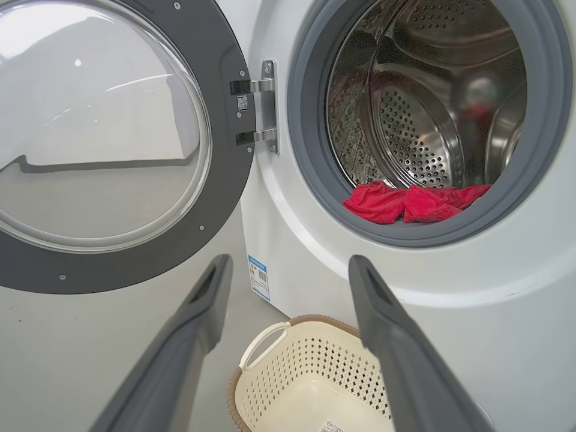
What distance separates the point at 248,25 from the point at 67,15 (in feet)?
0.75

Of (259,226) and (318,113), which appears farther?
(259,226)

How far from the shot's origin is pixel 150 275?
452 mm

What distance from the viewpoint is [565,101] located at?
9.72 inches

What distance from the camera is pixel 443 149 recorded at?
26.25 inches

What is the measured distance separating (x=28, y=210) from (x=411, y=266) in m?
0.49

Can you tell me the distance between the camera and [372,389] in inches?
18.87

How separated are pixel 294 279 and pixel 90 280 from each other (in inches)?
13.47

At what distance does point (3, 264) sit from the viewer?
0.33 meters

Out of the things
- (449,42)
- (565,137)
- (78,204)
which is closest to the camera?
(565,137)

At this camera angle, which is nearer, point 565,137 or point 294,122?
point 565,137

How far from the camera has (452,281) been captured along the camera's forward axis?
14.37 inches

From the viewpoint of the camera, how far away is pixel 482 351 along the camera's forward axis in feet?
1.14

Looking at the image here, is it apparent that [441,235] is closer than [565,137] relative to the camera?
No

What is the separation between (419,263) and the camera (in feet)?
1.28

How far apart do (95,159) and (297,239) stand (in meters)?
0.32

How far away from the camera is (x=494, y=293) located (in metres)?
0.32

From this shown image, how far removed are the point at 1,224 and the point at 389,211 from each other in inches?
19.53

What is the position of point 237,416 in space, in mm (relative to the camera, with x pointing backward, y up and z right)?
(-352, -254, -65)

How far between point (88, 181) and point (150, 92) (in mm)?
138

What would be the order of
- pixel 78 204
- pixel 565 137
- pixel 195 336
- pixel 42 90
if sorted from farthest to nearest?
pixel 78 204 > pixel 42 90 > pixel 565 137 > pixel 195 336

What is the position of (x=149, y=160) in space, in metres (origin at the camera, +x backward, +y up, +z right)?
(-0.403, 0.075, -0.189)

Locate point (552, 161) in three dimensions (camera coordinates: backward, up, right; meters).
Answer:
(-0.266, 0.049, 0.236)
